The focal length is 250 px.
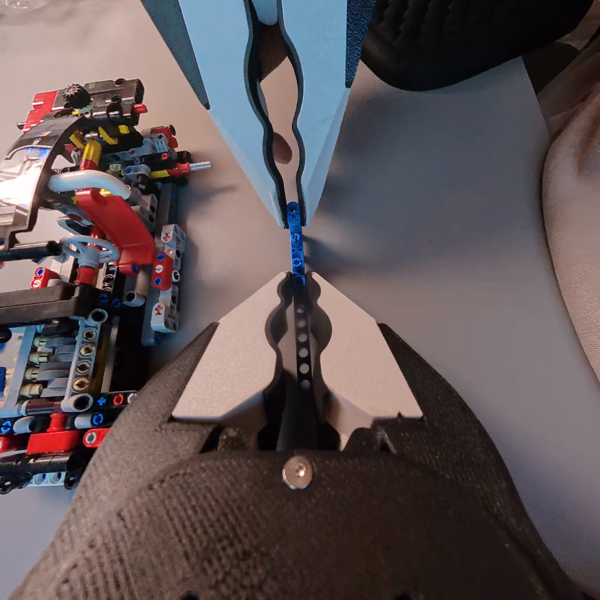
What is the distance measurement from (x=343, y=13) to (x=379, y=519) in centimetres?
15.6

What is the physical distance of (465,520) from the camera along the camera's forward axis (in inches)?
1.74

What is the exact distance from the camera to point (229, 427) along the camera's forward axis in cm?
6.3

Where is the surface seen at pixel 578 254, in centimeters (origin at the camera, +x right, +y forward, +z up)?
(15.2, 13.8, 2.5)

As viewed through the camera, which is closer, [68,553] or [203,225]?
[68,553]

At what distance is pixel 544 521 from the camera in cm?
11.2

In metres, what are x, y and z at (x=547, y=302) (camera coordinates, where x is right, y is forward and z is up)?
(0.138, 0.141, -0.001)

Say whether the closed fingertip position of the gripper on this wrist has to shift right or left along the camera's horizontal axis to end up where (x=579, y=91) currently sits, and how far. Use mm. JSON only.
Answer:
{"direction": "right", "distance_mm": 197}

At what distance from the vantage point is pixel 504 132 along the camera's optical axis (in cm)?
17.9

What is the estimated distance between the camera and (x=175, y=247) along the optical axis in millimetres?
165

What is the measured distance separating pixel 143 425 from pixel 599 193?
226 mm

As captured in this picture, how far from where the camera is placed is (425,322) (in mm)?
145

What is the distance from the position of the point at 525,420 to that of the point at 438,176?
0.505 ft

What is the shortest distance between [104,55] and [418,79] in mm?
313

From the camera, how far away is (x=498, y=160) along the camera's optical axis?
6.79 inches

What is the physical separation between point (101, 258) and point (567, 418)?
24.6 centimetres

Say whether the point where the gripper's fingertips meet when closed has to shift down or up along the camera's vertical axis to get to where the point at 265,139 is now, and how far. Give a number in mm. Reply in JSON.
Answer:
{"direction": "up", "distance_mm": 61}

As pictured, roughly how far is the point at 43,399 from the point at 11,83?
355mm

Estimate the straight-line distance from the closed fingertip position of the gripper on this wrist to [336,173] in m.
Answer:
0.088

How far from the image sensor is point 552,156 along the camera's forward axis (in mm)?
160

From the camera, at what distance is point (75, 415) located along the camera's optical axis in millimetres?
123

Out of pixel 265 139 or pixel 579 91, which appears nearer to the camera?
pixel 265 139

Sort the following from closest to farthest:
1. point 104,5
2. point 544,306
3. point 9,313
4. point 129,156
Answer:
point 9,313 → point 544,306 → point 129,156 → point 104,5

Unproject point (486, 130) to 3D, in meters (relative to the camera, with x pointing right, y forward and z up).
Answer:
(0.134, 0.182, 0.122)

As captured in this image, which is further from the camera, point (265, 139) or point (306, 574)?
point (265, 139)

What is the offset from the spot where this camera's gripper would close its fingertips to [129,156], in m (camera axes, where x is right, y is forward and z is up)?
(-0.118, 0.022, 0.085)

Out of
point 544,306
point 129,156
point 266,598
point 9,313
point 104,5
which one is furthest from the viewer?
point 104,5
